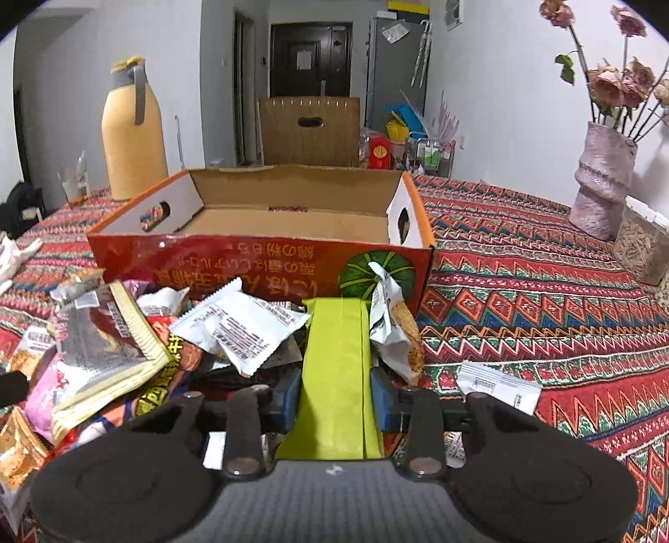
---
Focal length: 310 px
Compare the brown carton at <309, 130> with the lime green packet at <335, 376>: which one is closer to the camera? the lime green packet
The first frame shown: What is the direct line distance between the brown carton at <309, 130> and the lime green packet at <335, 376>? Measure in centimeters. 112.7 centimeters
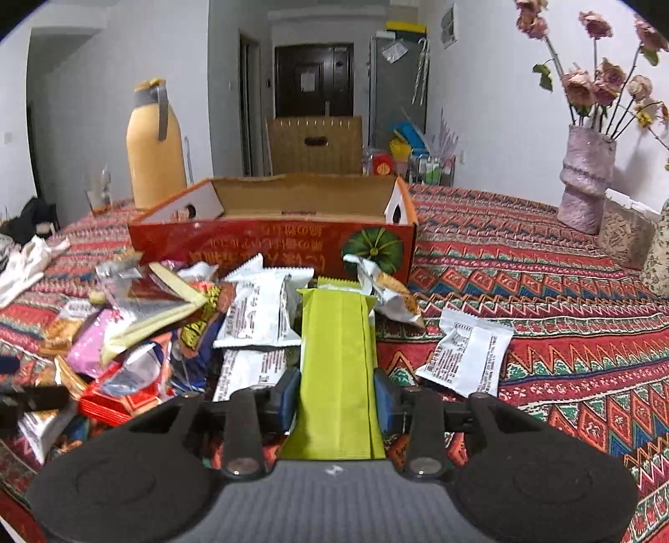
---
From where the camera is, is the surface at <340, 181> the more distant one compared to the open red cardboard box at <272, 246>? yes
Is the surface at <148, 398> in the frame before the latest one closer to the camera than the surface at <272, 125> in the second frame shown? yes
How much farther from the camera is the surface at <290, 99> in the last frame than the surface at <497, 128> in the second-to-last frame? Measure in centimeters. 285.4 centimeters
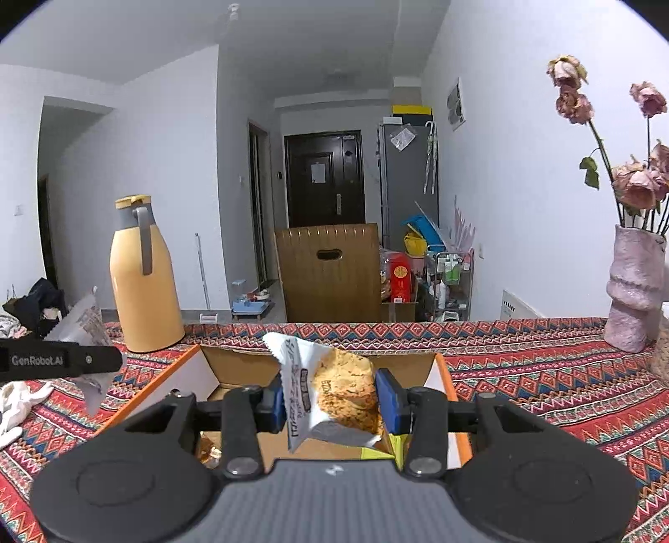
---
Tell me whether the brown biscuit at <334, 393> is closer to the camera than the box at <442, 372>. yes
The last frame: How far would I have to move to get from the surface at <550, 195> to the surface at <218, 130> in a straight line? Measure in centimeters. 263.4 centimeters
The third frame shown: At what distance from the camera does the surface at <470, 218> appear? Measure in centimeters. 187.8 centimeters
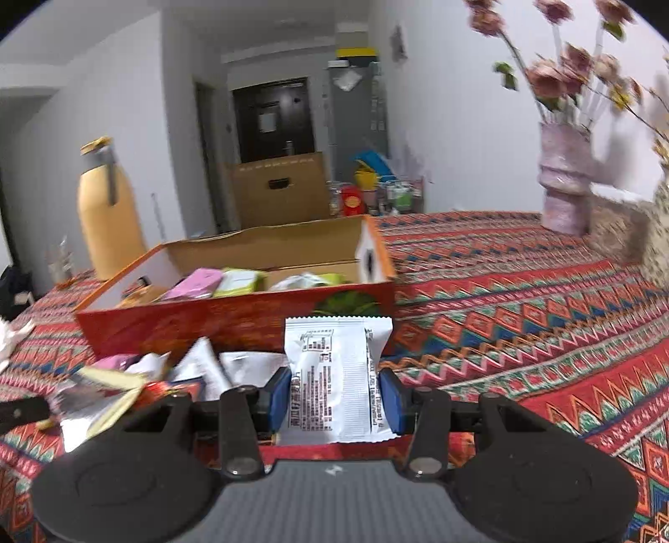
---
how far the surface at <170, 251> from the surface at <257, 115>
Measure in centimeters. 454.9 centimeters
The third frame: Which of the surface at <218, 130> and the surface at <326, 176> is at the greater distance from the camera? the surface at <326, 176>
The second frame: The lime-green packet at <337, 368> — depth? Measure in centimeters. 13.4 centimeters
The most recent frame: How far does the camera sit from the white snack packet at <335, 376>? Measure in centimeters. 13.3 centimeters
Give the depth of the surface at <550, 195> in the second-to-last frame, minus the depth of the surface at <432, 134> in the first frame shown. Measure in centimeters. -130.3 centimeters
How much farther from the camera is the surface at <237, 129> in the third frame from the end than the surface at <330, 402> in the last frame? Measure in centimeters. 285.4 centimeters
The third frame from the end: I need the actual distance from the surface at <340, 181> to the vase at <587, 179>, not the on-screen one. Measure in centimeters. 52.8 centimeters
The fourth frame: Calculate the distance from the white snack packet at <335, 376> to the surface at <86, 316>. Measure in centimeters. 27.2 centimeters
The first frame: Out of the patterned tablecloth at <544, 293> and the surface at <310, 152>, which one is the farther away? the surface at <310, 152>
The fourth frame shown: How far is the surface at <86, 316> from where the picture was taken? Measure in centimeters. 23.7 centimeters
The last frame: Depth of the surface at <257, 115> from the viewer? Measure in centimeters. 397.1 centimeters
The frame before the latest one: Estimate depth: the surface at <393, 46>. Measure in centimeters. 224.2 centimeters
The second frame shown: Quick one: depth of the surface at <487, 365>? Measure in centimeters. 20.2 centimeters
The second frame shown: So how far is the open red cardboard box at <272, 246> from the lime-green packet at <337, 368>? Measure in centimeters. 19.2 centimeters
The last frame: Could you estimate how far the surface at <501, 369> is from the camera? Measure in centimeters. 22.1 centimeters
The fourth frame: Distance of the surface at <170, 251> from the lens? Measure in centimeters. 44.1 centimeters
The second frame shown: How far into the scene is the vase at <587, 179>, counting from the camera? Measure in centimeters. 45.5 centimeters
